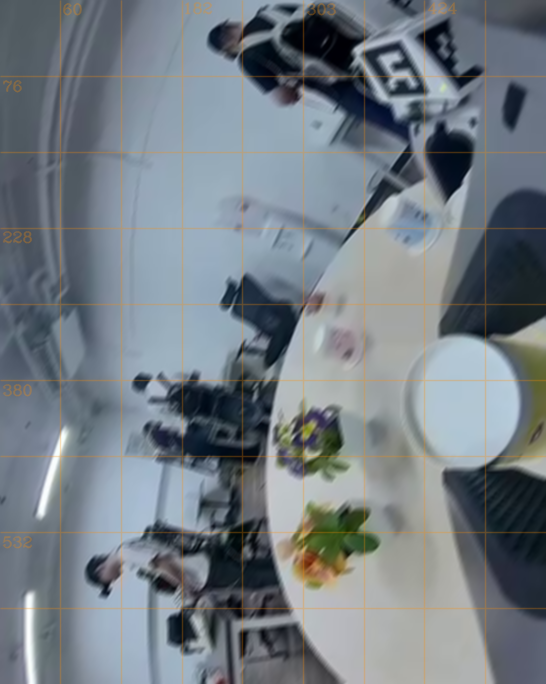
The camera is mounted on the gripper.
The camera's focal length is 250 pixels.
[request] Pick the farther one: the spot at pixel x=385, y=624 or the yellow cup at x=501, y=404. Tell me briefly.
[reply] My answer is the spot at pixel x=385, y=624.
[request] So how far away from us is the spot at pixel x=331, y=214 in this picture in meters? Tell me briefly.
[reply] Its depth is about 2.36 meters.
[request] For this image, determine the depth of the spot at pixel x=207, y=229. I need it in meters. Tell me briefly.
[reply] 2.56 meters.
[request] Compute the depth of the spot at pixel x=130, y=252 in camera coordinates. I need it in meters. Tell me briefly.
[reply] 2.75 meters.
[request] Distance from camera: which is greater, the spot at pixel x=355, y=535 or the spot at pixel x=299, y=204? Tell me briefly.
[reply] The spot at pixel x=299, y=204, by depth.
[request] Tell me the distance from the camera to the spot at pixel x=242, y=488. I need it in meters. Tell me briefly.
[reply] It's 3.93 meters away.
